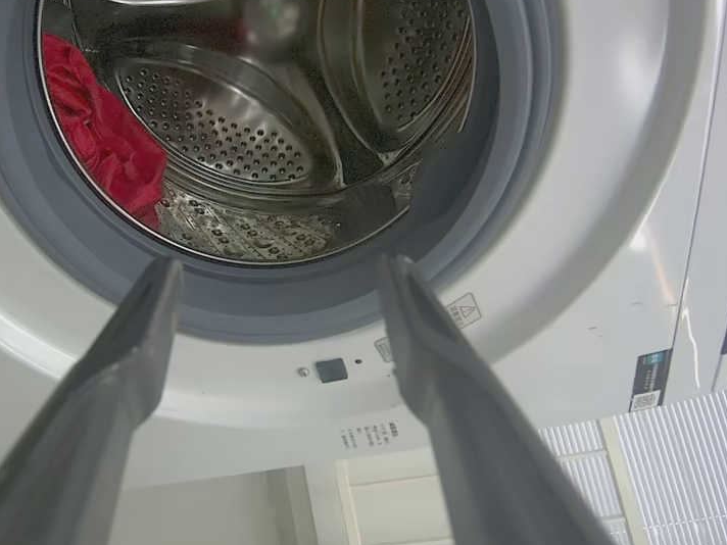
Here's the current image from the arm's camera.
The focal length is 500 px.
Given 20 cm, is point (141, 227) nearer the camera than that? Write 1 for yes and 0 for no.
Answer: 0
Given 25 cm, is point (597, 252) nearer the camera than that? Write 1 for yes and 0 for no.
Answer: 0
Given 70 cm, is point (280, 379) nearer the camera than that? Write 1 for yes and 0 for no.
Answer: 1
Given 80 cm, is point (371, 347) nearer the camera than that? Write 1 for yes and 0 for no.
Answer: 1
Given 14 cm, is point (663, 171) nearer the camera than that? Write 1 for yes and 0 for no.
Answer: 0
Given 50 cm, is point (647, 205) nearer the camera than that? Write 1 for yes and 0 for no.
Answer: 1
